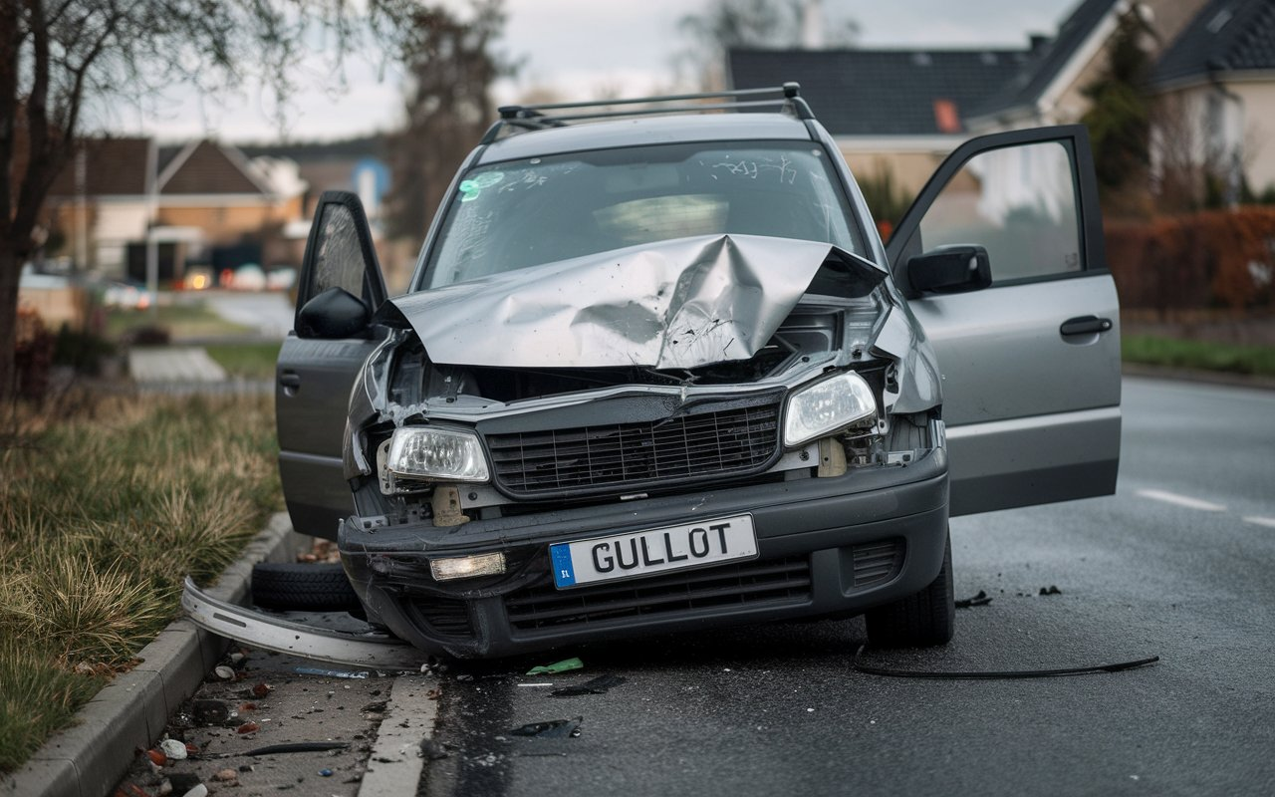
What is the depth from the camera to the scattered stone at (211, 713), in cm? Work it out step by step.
Opposite edges: (191, 712), (231, 712)
Actual size across the view ~ 12.3 cm
Size in the image = 231 - 191 = 40 px
Focal length ~ 1730 px
Depth = focal length * actual size / size in the image = 1730 * 12.3 / 40 = 532.0 cm
